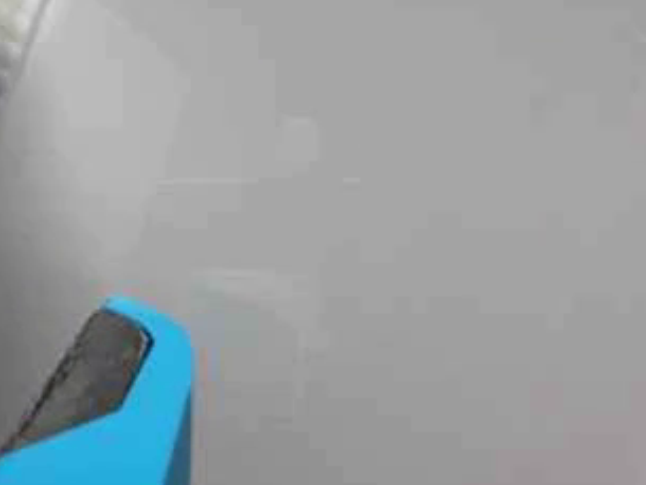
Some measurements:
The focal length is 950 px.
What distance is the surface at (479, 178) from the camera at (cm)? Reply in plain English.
The camera's distance to the surface at (479, 178) comes out to 23.0cm.
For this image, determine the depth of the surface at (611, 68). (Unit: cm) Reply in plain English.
The distance between the lens and the surface at (611, 68) is 23.0cm.
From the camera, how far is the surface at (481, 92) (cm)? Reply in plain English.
The distance from the camera to the surface at (481, 92) is 23.0cm.
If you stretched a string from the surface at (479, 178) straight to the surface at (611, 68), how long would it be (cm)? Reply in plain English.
Taking depth into account, the surface at (479, 178) and the surface at (611, 68) are 4.0cm apart.
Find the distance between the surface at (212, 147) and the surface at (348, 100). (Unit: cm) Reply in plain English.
Measured in 3D, the distance from the surface at (212, 147) to the surface at (348, 100) is 3.5cm.
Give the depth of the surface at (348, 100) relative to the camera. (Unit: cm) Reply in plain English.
The surface at (348, 100) appears at a camera distance of 22.9cm.
